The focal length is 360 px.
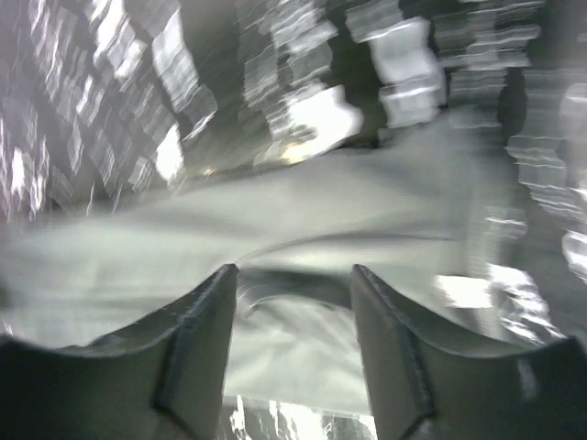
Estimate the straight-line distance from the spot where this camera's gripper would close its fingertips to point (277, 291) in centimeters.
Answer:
11.7

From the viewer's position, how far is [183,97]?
0.25 metres

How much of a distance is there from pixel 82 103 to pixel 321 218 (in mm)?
213

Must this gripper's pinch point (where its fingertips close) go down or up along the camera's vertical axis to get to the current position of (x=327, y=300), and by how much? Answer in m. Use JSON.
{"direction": "down", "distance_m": 0.034}

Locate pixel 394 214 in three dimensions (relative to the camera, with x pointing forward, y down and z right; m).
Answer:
(0.221, -0.006, 0.060)

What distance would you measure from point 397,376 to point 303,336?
213 millimetres

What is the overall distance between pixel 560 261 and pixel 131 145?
11.86 inches

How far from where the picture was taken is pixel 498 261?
0.21 m

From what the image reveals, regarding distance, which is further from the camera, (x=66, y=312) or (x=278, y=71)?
(x=66, y=312)

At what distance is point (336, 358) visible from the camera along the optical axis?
0.935 ft

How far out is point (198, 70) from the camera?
9.20 inches

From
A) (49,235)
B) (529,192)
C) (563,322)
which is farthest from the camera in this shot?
(49,235)

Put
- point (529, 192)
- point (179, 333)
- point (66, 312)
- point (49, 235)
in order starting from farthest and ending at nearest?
1. point (66, 312)
2. point (49, 235)
3. point (529, 192)
4. point (179, 333)

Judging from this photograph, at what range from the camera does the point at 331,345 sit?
0.28 meters

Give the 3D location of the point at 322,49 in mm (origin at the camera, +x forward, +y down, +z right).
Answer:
(200, -98, 14)

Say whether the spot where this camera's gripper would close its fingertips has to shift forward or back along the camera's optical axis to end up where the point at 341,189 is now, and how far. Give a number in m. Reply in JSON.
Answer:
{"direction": "forward", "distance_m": 0.080}

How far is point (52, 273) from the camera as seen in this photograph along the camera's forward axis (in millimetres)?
386

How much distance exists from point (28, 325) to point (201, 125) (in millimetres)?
375

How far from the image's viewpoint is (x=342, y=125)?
21.3 centimetres

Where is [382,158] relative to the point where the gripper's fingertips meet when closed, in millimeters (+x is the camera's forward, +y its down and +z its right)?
(63, -58, 52)

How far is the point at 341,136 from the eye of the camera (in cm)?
21.6

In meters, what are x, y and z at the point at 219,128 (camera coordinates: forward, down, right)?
(0.246, -0.065, -0.053)

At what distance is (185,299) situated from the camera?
4.05 inches

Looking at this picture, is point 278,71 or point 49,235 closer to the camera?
point 278,71

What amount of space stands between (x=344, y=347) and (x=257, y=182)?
0.14m

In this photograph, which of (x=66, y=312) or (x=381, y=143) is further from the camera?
(x=66, y=312)

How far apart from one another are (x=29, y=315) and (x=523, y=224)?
515 mm
